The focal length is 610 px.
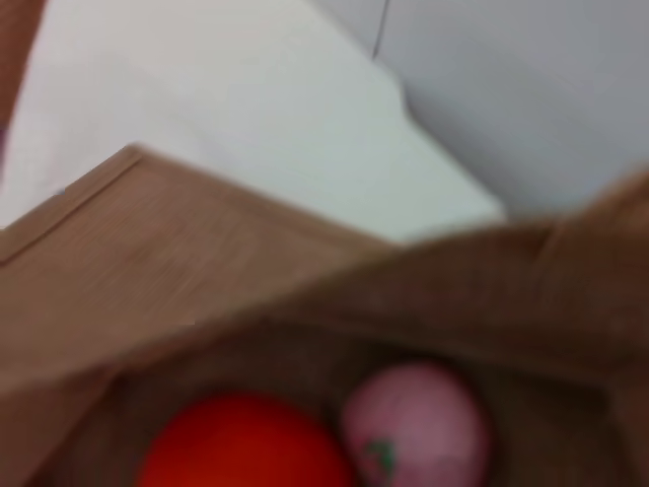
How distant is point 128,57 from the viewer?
46.1 cm

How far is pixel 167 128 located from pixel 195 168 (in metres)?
0.07

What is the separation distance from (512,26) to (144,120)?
0.25 metres

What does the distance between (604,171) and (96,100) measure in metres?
0.34

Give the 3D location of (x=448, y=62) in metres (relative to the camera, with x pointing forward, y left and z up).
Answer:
(0.458, -0.087, 0.135)

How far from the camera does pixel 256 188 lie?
15.32 inches

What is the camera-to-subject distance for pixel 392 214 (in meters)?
0.40

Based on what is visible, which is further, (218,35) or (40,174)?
(218,35)

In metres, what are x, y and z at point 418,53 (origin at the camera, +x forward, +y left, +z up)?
(0.479, -0.067, 0.149)

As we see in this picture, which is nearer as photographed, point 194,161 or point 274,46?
point 194,161

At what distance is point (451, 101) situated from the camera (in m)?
0.47

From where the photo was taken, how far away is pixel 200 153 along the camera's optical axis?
409 mm

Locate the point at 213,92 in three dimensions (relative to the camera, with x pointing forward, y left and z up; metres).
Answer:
(0.450, 0.086, 0.111)

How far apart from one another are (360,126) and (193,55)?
14.2 centimetres

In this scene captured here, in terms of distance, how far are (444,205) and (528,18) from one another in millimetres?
127

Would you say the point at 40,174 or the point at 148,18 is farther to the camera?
the point at 148,18

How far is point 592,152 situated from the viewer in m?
0.39

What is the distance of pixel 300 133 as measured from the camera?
435 millimetres

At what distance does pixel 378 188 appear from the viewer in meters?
0.41

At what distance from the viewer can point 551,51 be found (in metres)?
0.38

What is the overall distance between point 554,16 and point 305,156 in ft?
0.58
